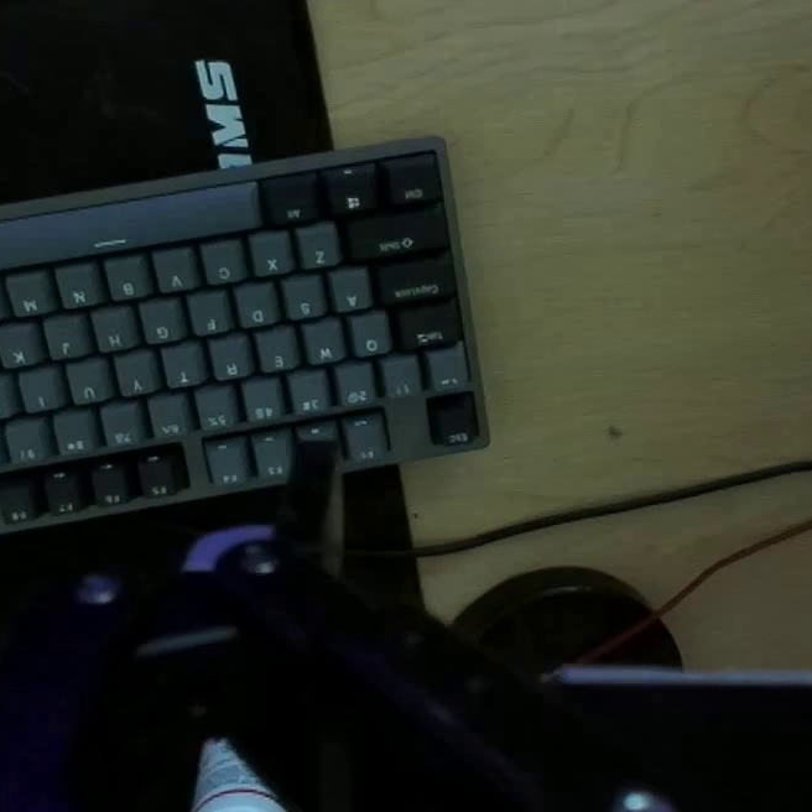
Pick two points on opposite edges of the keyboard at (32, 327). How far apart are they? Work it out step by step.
Actual span: about 13.0 cm
Edge pixels: (13, 205), (63, 521)
Span in the image = sqrt((63 - 13)^2 + (521 - 205)^2) = 320 px
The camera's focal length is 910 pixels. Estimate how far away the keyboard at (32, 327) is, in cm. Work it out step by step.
Distance = focal length * actual span / span in the image = 910 * 13.0 / 320 = 37.0 cm
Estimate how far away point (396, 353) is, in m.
0.381
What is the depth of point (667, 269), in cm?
41.2
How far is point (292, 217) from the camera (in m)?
0.362
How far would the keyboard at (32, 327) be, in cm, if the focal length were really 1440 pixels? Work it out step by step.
Distance = focal length * actual span / span in the image = 1440 * 13.0 / 320 = 58.5 cm
